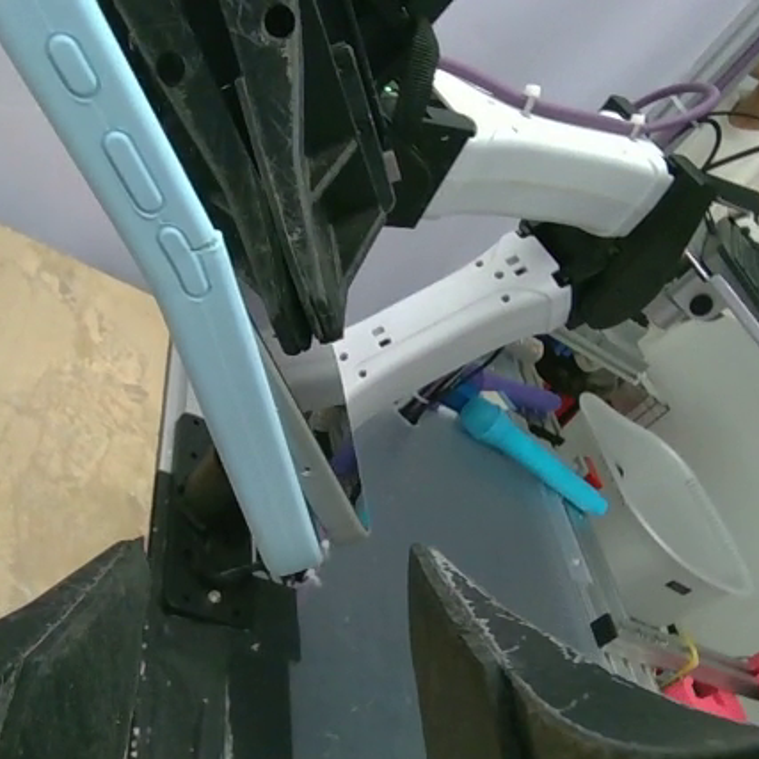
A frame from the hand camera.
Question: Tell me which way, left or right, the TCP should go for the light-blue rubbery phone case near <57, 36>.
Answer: left

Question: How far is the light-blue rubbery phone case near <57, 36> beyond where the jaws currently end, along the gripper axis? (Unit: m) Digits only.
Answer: 0.016

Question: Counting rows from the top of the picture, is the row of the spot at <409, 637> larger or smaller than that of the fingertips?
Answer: larger

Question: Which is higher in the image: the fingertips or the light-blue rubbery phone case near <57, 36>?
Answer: the light-blue rubbery phone case near <57, 36>

